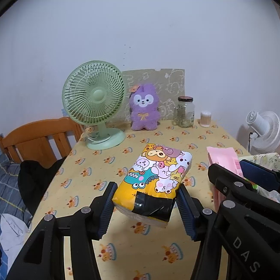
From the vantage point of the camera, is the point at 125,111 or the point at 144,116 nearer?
the point at 144,116

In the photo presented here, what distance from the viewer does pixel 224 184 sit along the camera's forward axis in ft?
0.256

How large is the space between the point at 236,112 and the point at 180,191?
0.859 metres

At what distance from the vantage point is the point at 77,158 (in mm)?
453

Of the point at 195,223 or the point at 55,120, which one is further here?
the point at 55,120

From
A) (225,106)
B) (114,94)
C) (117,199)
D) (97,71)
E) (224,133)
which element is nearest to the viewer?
(117,199)

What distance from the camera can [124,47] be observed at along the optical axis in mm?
525

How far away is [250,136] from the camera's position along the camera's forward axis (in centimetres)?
59.1

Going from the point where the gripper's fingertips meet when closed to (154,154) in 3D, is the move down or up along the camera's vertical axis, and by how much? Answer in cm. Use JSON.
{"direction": "up", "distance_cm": 3.2}

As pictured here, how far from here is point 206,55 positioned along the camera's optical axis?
1.760ft

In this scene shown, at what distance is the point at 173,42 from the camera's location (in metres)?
0.513

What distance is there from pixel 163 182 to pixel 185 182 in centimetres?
23.8

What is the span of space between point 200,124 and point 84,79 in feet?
1.788

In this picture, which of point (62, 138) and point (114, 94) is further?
point (62, 138)

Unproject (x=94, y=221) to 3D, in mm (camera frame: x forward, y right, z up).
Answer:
(65, -28, -48)

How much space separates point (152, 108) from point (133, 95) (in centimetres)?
10.7

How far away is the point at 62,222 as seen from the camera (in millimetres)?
61

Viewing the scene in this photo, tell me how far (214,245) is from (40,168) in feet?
3.032

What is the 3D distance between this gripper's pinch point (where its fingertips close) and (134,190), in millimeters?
31

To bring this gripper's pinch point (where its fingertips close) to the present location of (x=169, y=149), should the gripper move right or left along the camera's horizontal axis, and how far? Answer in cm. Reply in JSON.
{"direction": "right", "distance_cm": 2.3}

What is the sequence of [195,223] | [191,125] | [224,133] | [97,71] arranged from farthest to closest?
[191,125], [224,133], [97,71], [195,223]

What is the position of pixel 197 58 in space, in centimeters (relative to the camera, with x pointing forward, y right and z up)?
(54.7, 29.2, 43.2)

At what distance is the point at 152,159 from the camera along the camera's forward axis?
120 millimetres

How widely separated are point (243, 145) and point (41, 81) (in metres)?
1.433

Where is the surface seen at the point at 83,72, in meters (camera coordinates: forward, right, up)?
(0.331, -0.169, 0.204)

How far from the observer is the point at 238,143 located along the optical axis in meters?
0.435

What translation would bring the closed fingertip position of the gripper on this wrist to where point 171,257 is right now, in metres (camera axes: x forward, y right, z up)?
(0.026, 0.046, -0.150)
